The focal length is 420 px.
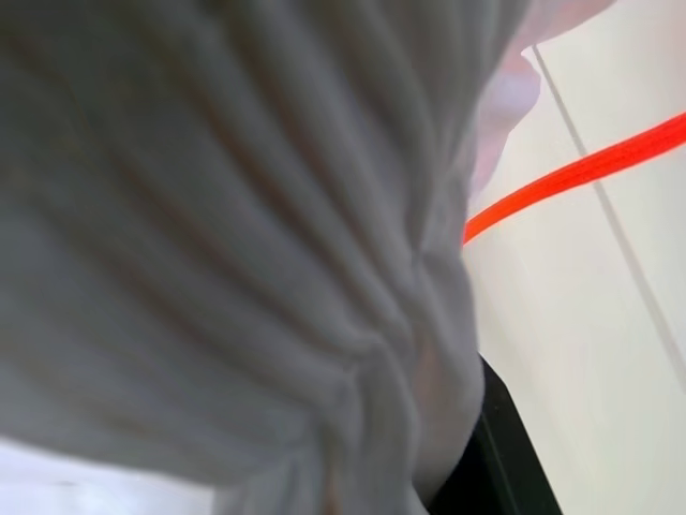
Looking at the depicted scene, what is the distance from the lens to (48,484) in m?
0.094

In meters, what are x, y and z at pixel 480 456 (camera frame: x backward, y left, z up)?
(-0.062, -0.021, -0.029)

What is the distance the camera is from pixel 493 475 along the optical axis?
0.194 ft

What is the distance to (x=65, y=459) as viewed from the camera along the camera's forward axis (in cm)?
9.8

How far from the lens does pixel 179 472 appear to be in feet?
0.274

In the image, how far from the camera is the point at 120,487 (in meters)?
0.094

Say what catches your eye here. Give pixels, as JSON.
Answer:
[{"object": "orange drawstring", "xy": [567, 171]}]

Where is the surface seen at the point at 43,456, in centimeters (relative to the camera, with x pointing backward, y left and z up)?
(-9.8, 6.9, -4.7)

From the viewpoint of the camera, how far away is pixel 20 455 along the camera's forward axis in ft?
0.311

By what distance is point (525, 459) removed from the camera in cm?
6.3

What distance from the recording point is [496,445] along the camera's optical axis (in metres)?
0.062
